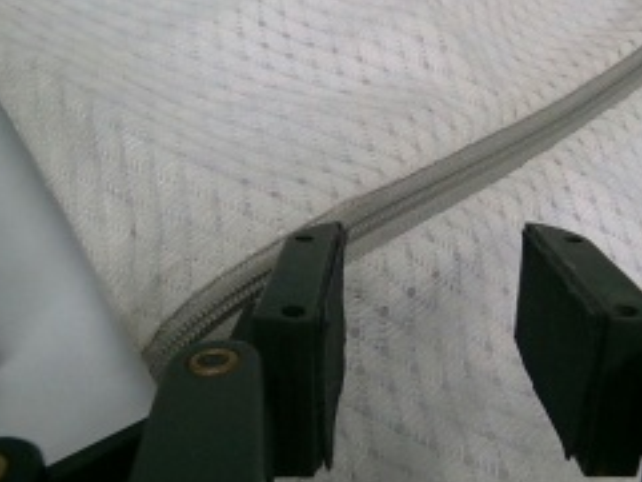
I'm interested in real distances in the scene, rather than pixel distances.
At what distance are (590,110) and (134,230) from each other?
0.13 metres

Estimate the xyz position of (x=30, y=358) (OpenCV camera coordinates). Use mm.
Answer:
(-55, 23, 118)

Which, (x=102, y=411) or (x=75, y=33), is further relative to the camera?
(x=75, y=33)

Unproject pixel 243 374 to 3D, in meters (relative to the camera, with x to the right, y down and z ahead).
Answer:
(-0.009, 0.016, 0.070)

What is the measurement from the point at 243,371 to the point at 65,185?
0.288 ft

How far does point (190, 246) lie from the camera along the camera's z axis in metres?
0.13

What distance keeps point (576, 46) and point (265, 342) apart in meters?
0.15

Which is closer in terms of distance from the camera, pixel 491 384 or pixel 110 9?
pixel 491 384

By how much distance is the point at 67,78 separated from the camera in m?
0.15

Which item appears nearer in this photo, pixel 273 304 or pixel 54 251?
pixel 273 304

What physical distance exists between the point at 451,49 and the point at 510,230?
60mm

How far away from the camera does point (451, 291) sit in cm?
12.8

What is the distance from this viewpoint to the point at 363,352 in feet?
0.40

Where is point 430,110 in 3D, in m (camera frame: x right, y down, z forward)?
(0.029, -0.034, 0.151)

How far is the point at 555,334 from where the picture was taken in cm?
8.4

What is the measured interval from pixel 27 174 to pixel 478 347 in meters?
0.11

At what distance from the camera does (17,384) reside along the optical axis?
0.12 m

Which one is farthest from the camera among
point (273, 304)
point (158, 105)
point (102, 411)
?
point (158, 105)

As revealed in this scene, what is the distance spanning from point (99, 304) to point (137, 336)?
1.1 cm

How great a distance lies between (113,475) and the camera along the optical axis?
0.07m

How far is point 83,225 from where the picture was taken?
13.3 centimetres

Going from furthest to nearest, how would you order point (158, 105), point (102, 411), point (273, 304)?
1. point (158, 105)
2. point (102, 411)
3. point (273, 304)

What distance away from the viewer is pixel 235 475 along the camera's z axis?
0.05 meters
